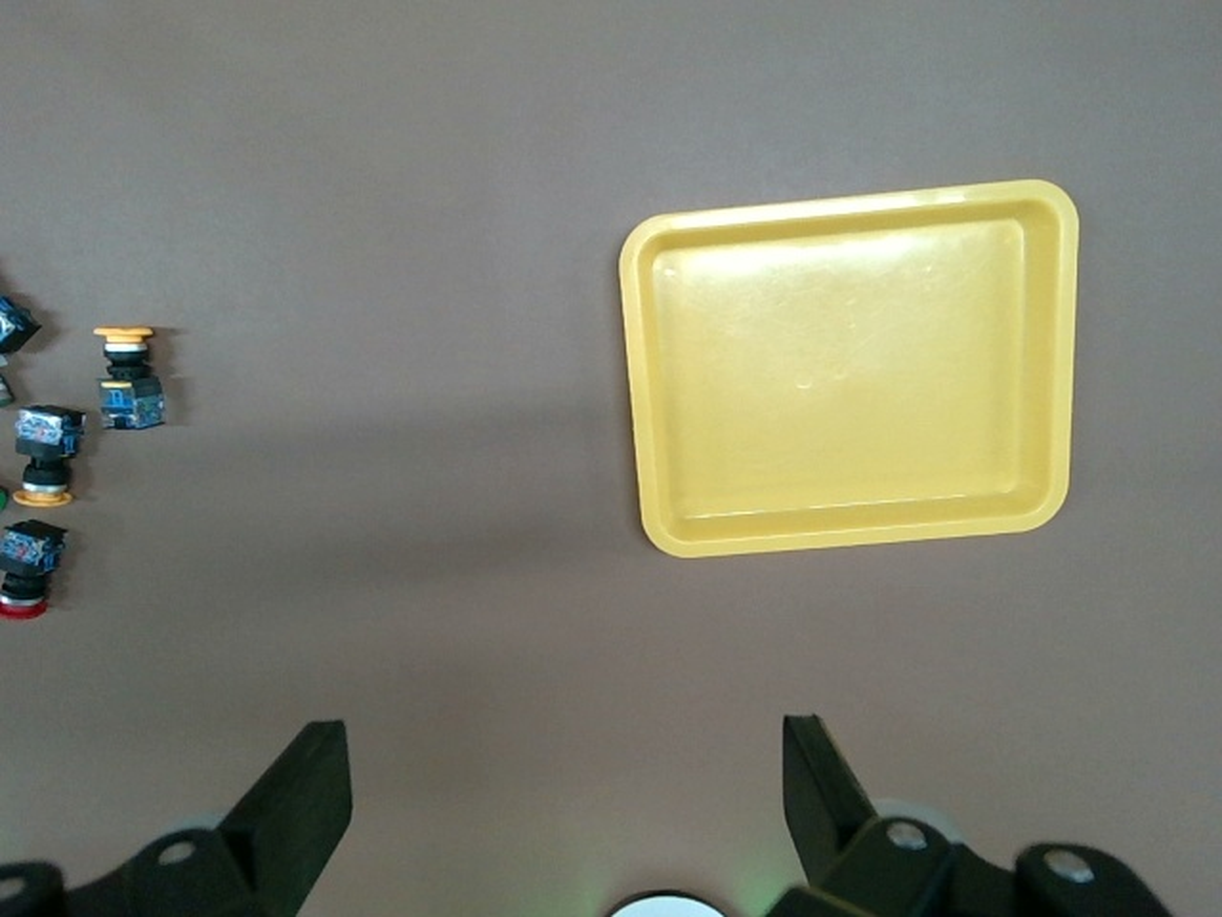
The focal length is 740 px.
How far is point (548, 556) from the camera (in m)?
0.623
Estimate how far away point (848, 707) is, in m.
0.643
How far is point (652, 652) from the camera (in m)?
0.638
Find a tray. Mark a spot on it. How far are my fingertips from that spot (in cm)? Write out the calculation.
Where the fingertips would meet: pixel (566, 730), depth: about 16.4 cm
Tray: pixel (850, 363), depth: about 58.0 cm
Ahead = object depth - fingertip depth = 58.0 - 16.4 = 41.6 cm
Right of the fingertips: about 19.5 cm
Down from the fingertips: about -13.6 cm
Total distance = sqrt(ahead^2 + right^2 + down^2) = sqrt(41.6^2 + 19.5^2 + (-13.6)^2) = 47.9 cm
